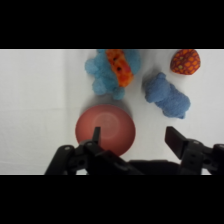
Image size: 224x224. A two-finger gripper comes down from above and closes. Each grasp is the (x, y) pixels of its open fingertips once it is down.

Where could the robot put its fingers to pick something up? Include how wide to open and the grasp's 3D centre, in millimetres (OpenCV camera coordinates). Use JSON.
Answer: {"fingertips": [[158, 110], [179, 88]], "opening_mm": 86, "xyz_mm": [173, -42, 370]}

